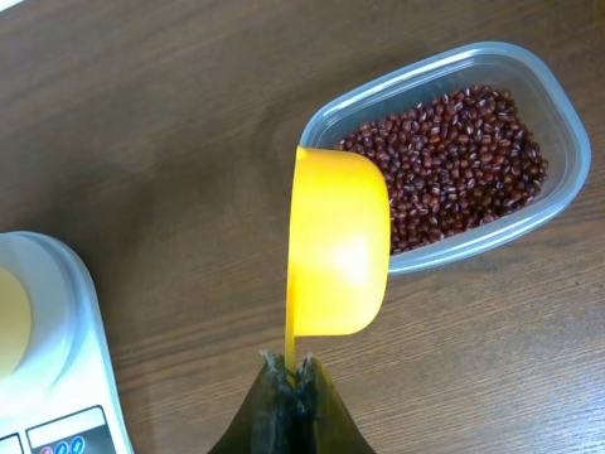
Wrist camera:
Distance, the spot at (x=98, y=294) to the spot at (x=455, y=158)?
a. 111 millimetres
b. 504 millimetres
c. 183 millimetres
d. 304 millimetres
d.
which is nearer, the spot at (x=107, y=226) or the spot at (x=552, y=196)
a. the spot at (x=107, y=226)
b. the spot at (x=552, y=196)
b.
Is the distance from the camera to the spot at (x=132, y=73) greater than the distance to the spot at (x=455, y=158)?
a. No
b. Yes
b.
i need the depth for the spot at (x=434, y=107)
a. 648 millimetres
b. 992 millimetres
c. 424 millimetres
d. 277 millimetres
d.
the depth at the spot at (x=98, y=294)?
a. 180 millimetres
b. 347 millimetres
b.
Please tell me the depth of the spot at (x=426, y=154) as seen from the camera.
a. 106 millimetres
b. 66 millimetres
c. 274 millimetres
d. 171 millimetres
c.
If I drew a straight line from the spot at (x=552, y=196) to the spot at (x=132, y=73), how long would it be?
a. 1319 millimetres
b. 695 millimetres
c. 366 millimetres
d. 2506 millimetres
c.
